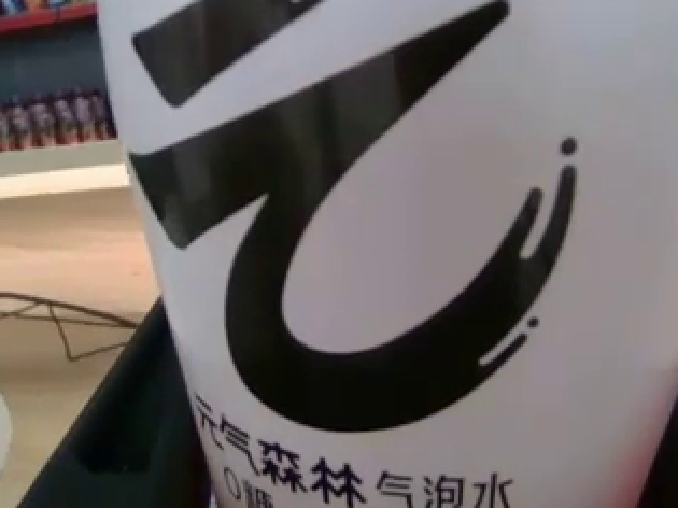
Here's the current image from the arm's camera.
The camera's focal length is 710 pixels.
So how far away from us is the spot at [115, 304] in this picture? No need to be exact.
0.62 m
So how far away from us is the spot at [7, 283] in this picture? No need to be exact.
0.64 m
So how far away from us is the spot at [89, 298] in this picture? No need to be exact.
0.62 m
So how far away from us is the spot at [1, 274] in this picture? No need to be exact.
0.64 m
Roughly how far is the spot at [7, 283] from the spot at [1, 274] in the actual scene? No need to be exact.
0.01 m
